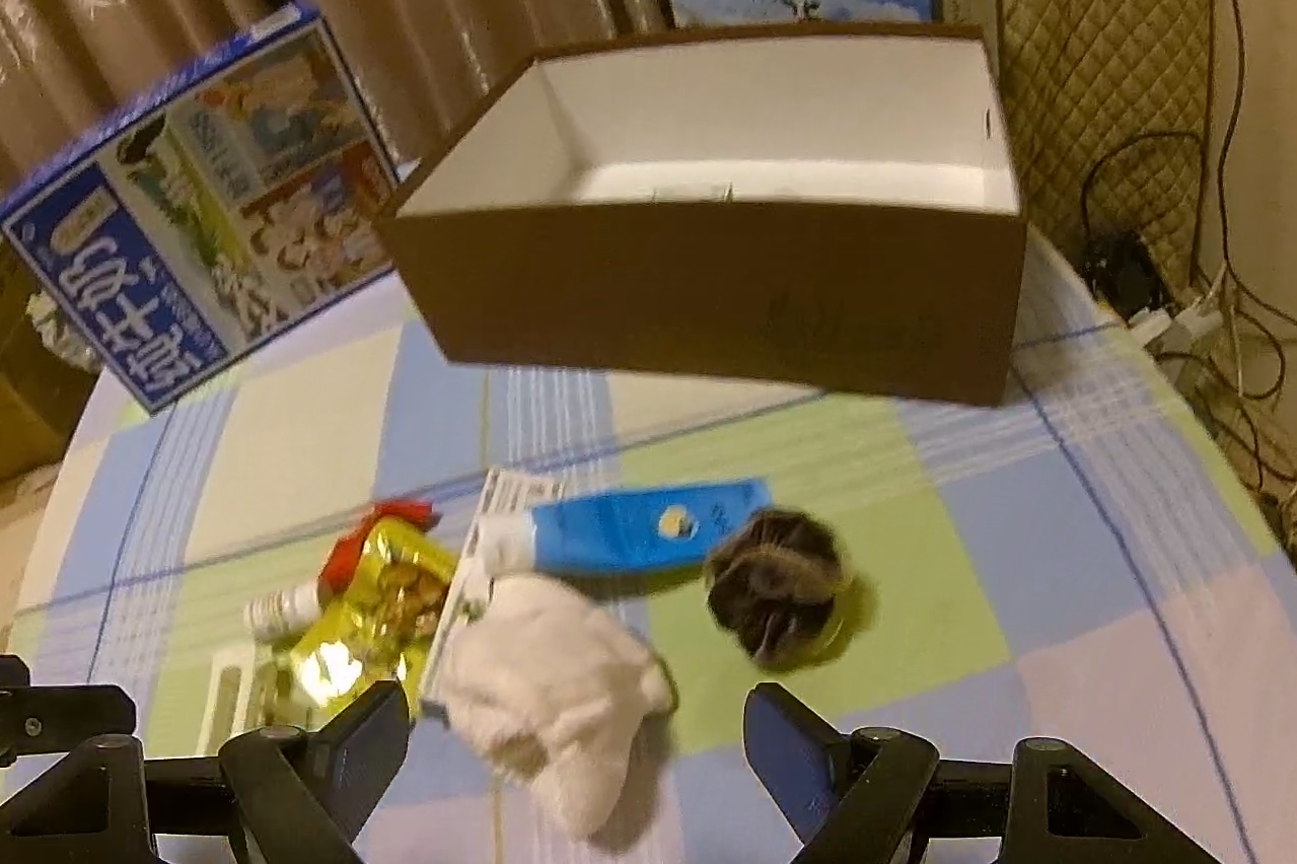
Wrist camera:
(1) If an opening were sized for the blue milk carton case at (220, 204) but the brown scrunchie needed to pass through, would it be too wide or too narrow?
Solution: Too wide
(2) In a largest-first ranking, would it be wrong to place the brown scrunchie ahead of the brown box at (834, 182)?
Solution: Yes
